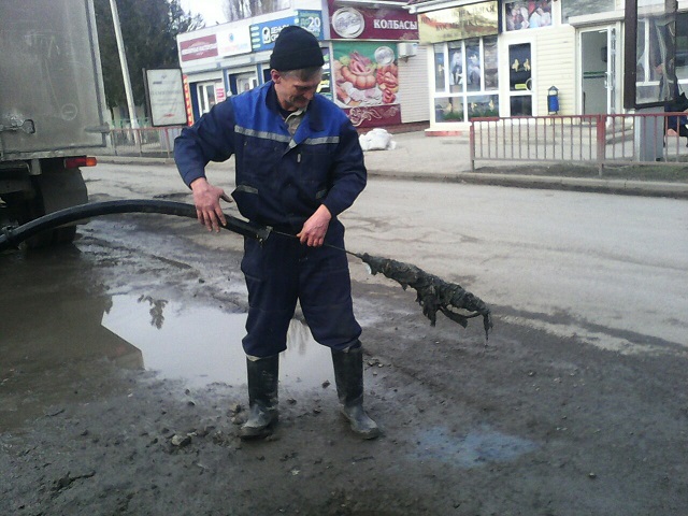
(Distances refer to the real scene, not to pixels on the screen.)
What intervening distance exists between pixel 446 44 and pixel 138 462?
21.1m

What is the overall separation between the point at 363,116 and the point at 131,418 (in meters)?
24.0

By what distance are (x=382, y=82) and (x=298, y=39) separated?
25.3m

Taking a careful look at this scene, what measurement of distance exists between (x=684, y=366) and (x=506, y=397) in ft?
3.89

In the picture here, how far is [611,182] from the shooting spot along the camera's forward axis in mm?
11617

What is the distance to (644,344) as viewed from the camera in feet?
15.5

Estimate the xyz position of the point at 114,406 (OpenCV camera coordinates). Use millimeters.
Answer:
(-1346, 873, 4219)

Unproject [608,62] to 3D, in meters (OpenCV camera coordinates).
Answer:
(6.84, -5.04, 18.58)

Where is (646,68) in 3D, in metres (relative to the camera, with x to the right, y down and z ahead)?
(5.57, -3.49, 13.24)

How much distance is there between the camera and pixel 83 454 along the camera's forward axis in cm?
364

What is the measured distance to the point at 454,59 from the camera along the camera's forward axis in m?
22.8

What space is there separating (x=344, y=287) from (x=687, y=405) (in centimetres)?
190

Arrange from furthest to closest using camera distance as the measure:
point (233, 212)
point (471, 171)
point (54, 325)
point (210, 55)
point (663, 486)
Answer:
point (210, 55) → point (471, 171) → point (233, 212) → point (54, 325) → point (663, 486)

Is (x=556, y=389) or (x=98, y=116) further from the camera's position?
(x=98, y=116)

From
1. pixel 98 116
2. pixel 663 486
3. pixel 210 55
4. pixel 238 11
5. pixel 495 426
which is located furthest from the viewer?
pixel 238 11

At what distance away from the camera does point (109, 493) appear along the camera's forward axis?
10.6 feet

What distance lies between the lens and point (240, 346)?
205 inches

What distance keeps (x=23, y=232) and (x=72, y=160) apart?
505 centimetres

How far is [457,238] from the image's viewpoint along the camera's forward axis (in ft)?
27.3

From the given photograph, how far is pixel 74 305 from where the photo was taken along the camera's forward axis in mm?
6559

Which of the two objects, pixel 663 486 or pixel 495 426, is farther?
pixel 495 426

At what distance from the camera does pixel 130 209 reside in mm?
3543

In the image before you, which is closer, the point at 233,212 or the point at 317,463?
the point at 317,463
